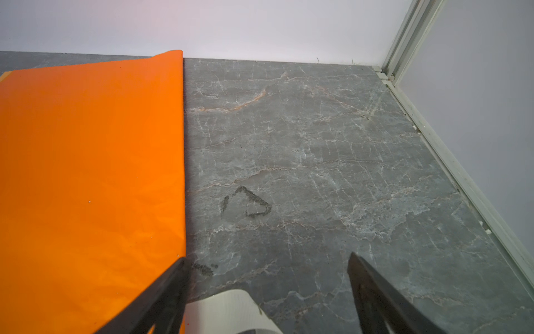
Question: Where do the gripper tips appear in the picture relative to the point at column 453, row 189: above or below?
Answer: Below

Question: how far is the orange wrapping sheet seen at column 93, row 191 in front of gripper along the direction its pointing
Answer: 9.5 cm

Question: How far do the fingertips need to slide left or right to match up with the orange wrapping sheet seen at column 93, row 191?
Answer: Left: 17.4 cm

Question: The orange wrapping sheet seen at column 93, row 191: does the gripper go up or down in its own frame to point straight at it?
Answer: Down

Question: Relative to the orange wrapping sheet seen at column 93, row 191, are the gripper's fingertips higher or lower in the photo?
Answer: Lower

